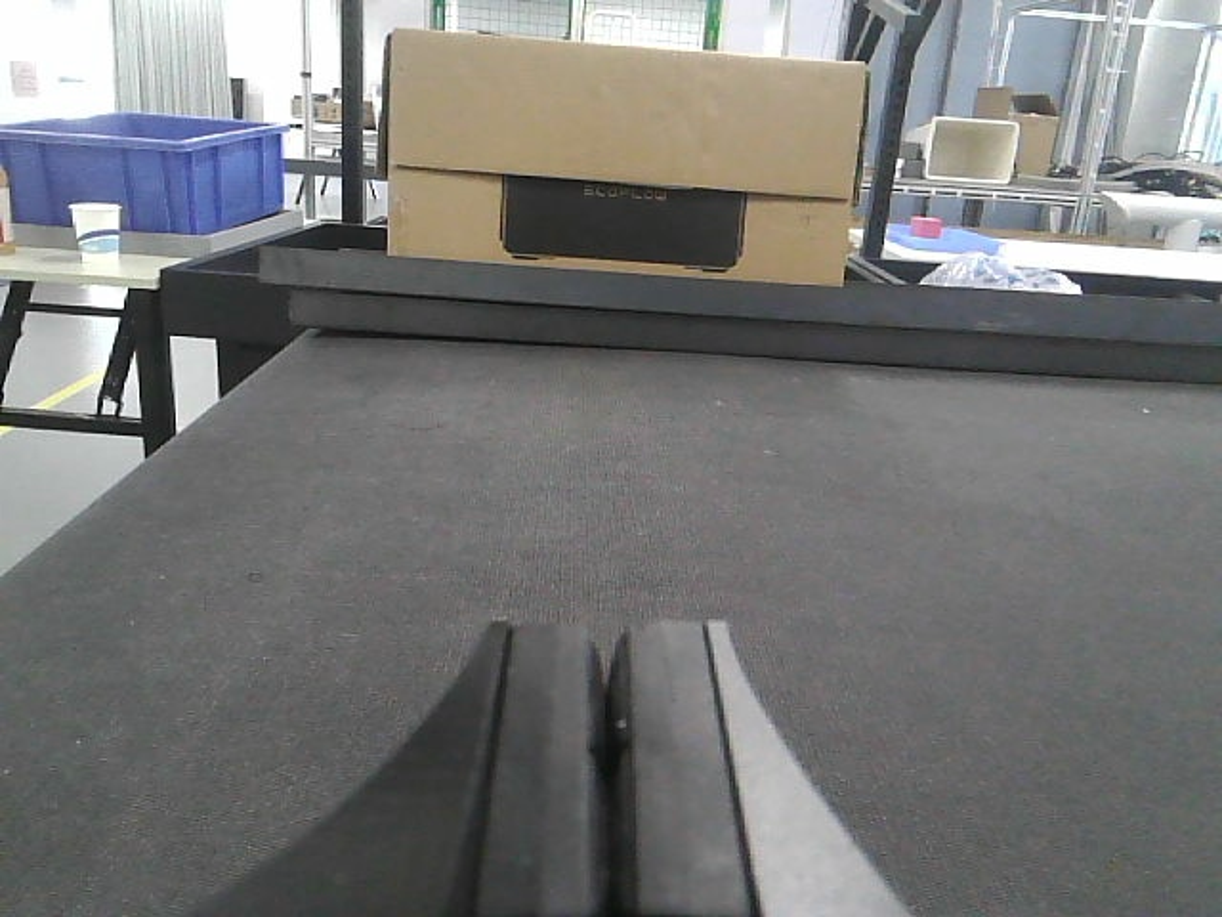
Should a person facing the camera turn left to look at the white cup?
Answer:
no
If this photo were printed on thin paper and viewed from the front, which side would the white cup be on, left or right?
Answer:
left
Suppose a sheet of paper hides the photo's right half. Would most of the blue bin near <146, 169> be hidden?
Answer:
no
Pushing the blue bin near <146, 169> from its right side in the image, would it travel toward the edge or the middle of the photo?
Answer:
the edge
